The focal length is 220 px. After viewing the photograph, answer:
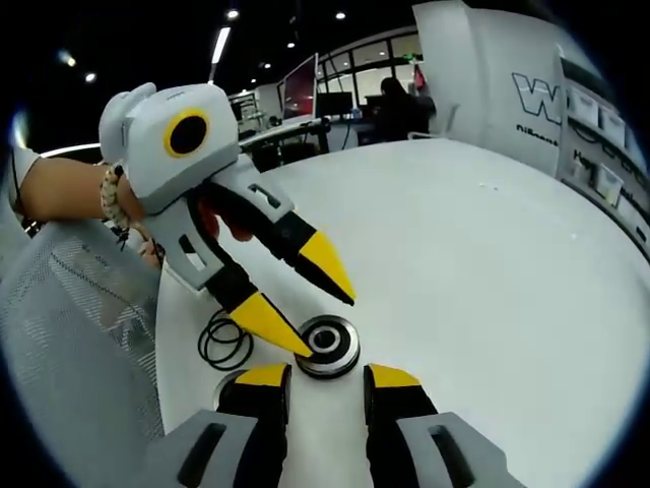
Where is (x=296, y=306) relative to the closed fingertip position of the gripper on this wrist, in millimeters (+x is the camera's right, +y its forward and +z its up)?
(-30, 48, 23)

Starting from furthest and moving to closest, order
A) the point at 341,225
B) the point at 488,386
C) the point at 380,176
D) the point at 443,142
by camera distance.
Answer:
the point at 443,142
the point at 380,176
the point at 341,225
the point at 488,386

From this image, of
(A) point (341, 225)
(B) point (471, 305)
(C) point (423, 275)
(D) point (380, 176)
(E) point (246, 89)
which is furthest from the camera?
(E) point (246, 89)

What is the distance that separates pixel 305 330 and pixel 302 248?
5.3cm

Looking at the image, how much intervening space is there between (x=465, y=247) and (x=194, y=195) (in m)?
0.257

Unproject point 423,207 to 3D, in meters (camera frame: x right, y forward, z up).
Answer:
(0.136, 0.281, 0.074)

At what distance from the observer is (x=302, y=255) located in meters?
0.127

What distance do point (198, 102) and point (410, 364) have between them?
0.199 metres

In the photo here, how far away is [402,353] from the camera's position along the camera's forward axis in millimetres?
130

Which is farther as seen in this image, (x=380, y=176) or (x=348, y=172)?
(x=348, y=172)

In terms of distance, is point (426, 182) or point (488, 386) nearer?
point (488, 386)

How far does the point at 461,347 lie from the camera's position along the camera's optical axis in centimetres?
12.2

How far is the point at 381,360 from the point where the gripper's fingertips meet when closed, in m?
0.032

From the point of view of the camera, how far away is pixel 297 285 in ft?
0.633

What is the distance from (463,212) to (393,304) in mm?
204

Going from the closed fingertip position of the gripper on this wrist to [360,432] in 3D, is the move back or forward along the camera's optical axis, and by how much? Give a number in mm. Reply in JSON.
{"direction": "back", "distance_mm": 33}

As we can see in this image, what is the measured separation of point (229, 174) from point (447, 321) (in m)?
0.189

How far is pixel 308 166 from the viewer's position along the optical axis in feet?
1.754

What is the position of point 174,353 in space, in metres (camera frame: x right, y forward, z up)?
(-0.136, 0.141, -0.083)

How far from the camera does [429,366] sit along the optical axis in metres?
0.118

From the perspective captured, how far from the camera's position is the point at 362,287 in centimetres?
18.2

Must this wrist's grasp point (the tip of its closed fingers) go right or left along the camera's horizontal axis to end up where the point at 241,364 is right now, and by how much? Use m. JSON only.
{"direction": "left", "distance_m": 0.067}

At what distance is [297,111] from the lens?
63.2cm

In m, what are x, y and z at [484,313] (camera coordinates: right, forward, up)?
(0.129, 0.138, -0.044)

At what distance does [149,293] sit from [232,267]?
8.60 inches

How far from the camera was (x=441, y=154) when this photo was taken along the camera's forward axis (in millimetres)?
570
